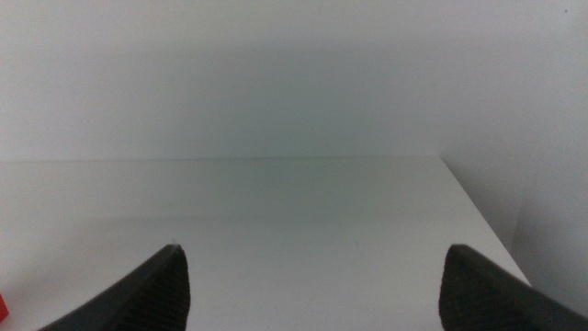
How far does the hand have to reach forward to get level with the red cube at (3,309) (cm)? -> 18.4
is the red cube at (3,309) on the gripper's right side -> No
